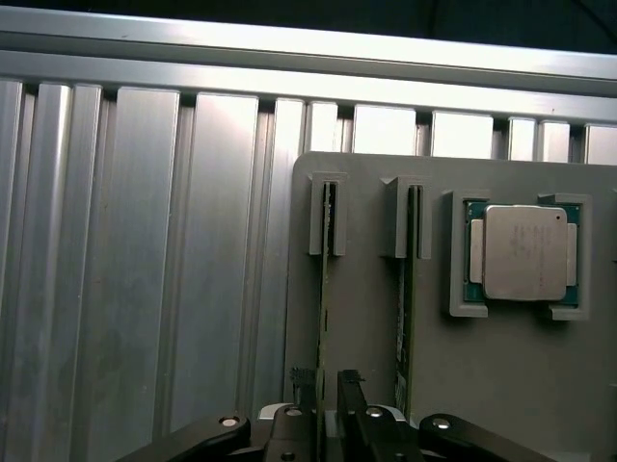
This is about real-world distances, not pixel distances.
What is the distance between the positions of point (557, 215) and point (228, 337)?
164 millimetres

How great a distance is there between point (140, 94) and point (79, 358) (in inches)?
5.35

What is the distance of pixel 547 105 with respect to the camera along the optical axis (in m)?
0.193

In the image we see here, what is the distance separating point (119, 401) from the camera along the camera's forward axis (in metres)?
0.185

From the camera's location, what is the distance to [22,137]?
0.623 feet

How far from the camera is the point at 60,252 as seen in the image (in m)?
0.188

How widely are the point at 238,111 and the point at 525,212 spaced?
14.5cm

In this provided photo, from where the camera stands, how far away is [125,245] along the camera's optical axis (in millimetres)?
189

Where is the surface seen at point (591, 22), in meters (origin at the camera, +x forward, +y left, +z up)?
(1.115, -0.841, 0.632)

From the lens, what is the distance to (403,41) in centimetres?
19.3

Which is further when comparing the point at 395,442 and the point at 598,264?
the point at 598,264

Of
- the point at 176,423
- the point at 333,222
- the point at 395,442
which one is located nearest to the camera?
the point at 395,442

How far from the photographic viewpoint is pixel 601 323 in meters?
0.182

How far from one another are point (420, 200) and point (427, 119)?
0.189ft

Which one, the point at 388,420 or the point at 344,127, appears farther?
the point at 344,127

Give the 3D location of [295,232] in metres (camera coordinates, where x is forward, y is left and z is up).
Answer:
(0.184, 0.006, 0.001)

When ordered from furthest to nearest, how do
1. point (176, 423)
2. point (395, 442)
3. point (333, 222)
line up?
1. point (176, 423)
2. point (333, 222)
3. point (395, 442)

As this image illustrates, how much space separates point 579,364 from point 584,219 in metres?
0.070

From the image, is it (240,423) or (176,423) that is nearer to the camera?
(240,423)

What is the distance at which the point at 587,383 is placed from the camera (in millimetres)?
182

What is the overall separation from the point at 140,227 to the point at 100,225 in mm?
20

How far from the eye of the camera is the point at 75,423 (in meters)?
0.185

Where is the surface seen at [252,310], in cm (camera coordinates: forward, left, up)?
(18.8, 2.8, -3.7)
